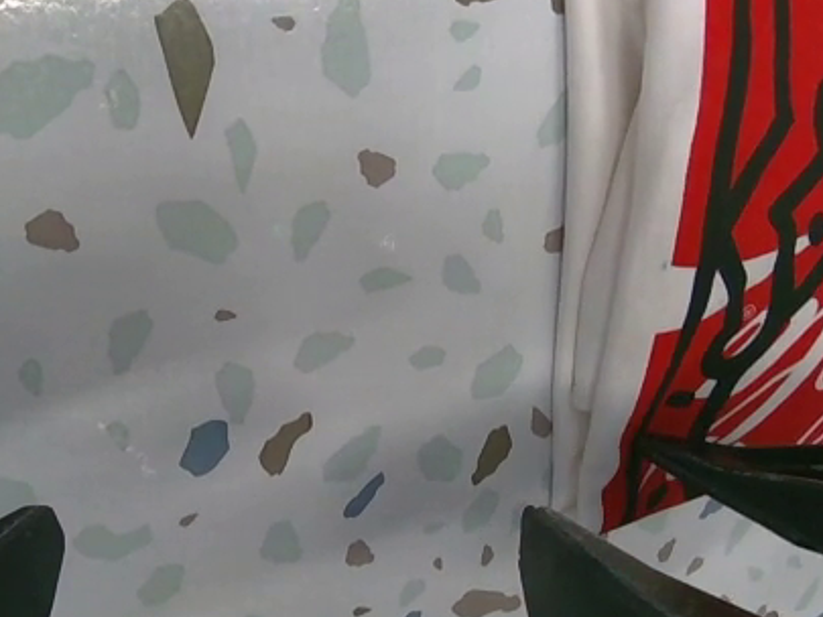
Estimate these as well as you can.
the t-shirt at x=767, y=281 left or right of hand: right
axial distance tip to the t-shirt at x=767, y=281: 10 cm
